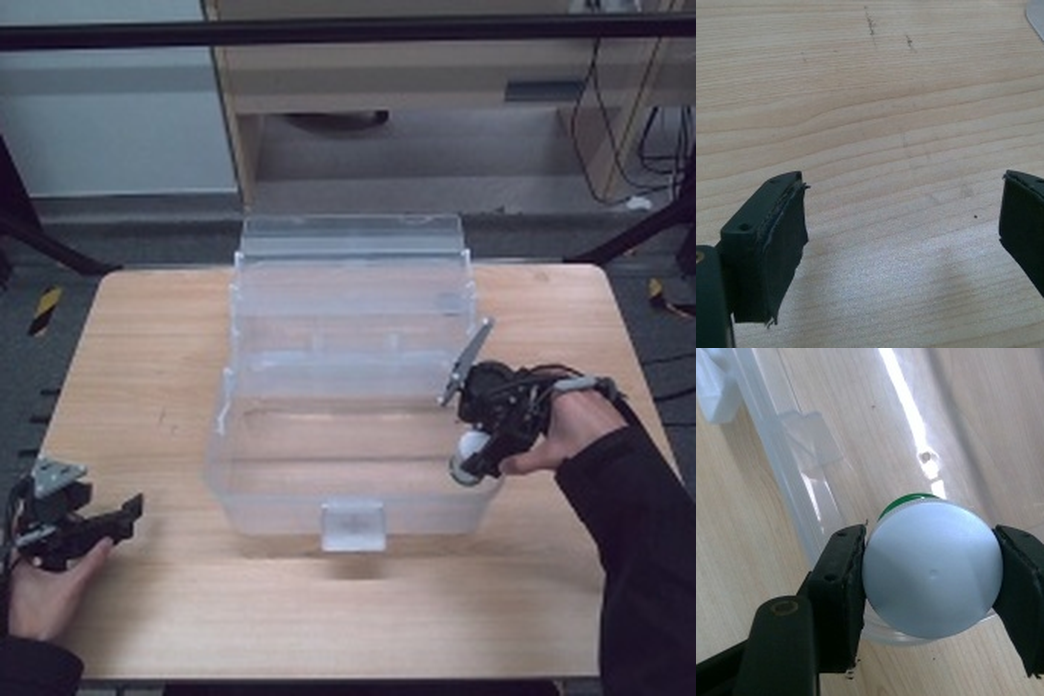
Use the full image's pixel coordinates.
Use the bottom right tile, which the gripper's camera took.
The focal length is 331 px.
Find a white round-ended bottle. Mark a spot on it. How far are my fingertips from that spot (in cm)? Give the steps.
Where the fingertips would meet: pixel (926, 555), depth ≈ 11.2 cm
White round-ended bottle: pixel (932, 569), depth ≈ 8.8 cm
Forward = object depth - fingertip depth = 8.8 - 11.2 = -2.4 cm
Right of the fingertips ≈ 0.0 cm
Down from the fingertips ≈ 0.2 cm
Distance = sqrt(forward^2 + right^2 + down^2) = sqrt((-2.4)^2 + 0.0^2 + 0.2^2) = 2.4 cm
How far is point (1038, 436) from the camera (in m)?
0.226
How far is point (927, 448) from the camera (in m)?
0.222
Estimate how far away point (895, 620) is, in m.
0.091
